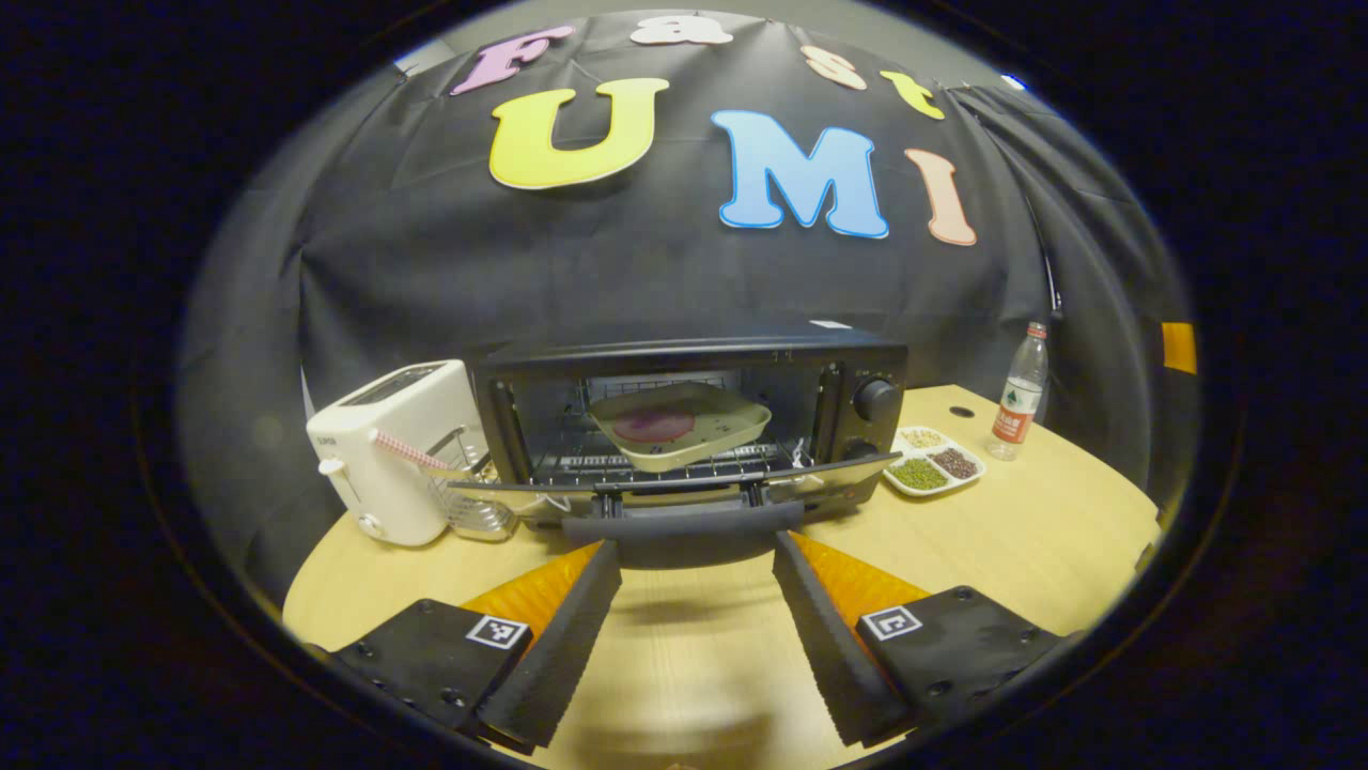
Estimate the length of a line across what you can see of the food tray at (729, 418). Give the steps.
True size ≈ 15.1 cm
Edges: (611, 440), (763, 406)
Size in the image = √((763 − 611)² + (440 − 406)²) = 156 px
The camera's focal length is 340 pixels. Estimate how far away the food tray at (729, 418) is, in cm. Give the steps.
Distance = focal length × true size ÷ size in the image = 340 × 15.1 ÷ 156 = 32.9 cm
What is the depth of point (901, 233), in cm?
56.5
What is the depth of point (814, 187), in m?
0.53
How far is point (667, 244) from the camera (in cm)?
54.0
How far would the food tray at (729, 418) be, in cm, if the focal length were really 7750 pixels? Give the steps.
Distance = focal length × true size ÷ size in the image = 7750 × 15.1 ÷ 156 = 750.2 cm
